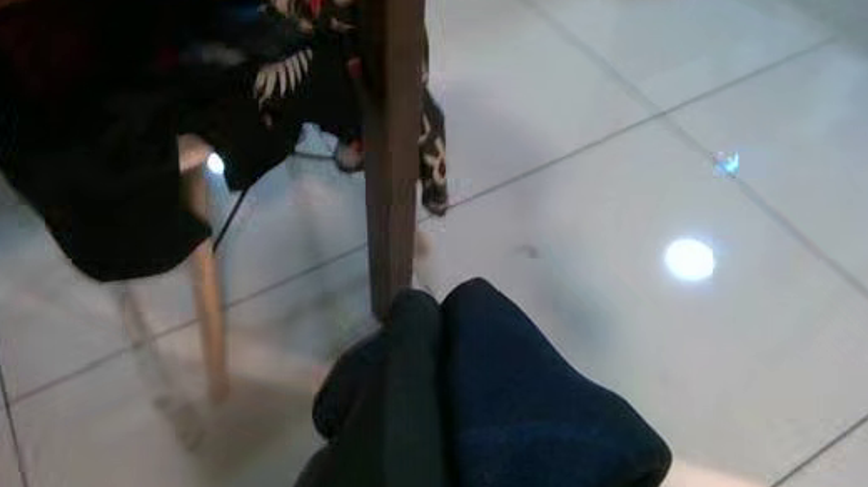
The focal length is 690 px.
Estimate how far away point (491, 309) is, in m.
0.095
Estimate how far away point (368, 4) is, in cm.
50.2
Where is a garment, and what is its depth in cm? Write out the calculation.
Location: (186, 40)
Edges: (3, 169), (354, 41)
Size in the image = sqrt((354 - 3)^2 + (169 - 41)^2) = 374 px
Actual size: about 32.3 cm
Depth = focal length * actual size / size in the image = 690 * 32.3 / 374 = 59.6 cm
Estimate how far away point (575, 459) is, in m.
0.068
